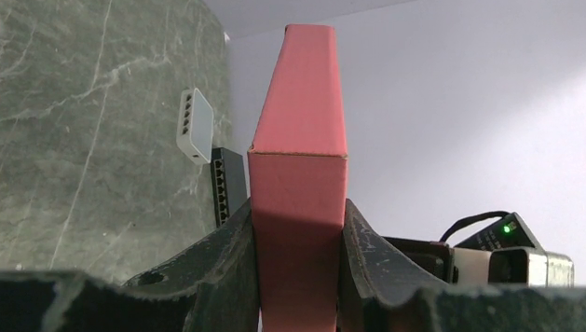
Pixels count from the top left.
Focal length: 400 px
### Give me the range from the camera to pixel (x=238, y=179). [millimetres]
approximately 745 mm

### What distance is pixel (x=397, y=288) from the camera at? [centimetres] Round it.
approximately 7 cm

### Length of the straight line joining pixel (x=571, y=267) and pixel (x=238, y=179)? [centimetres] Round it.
approximately 61 cm

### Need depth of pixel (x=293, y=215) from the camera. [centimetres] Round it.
approximately 11 cm

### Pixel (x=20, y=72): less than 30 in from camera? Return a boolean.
true

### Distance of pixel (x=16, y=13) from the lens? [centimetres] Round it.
approximately 35 cm

